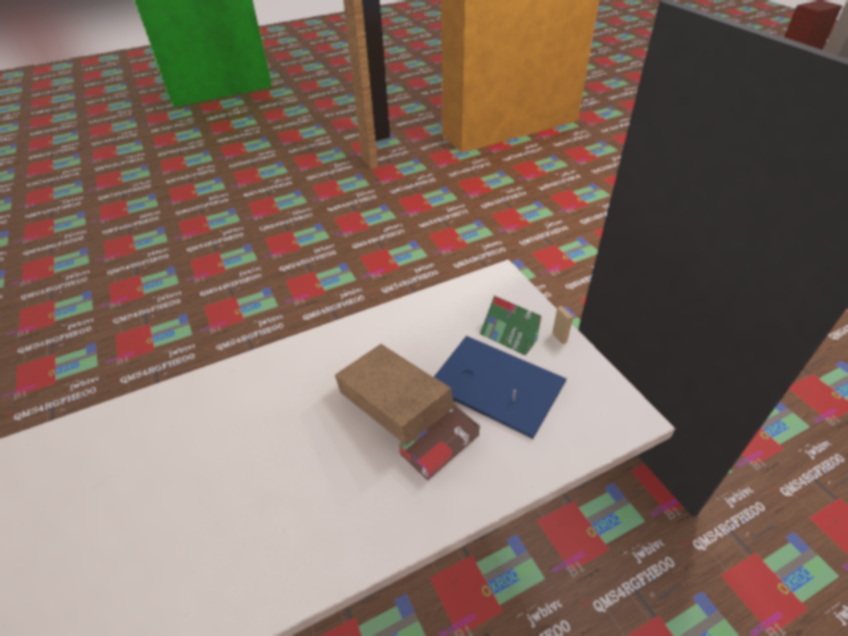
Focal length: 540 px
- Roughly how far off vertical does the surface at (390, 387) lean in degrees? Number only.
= 80
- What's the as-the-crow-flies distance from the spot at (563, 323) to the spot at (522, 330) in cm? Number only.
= 7.9
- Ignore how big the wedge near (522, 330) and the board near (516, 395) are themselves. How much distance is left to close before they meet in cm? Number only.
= 1.8
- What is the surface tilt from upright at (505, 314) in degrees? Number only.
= 36
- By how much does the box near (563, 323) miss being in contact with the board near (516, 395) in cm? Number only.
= 8.3
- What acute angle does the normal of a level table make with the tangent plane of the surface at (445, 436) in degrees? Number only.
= 90
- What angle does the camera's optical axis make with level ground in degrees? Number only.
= 45
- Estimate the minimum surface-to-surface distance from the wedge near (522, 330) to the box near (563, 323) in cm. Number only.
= 3.7
